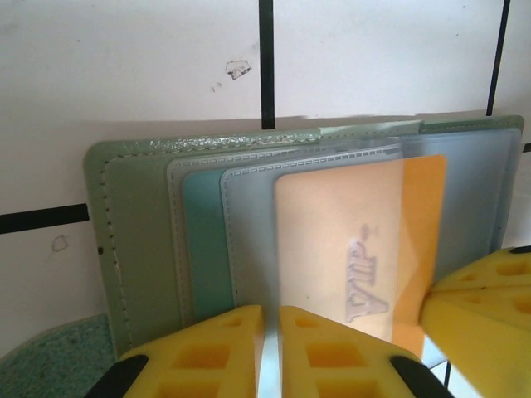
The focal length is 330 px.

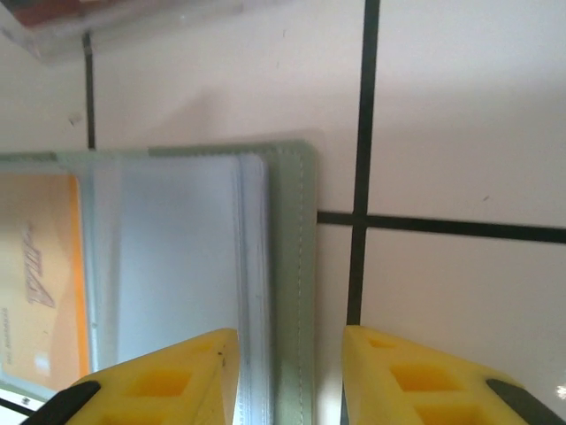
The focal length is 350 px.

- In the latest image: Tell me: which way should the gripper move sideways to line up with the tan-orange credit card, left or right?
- Left
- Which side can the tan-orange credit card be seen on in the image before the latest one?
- Right
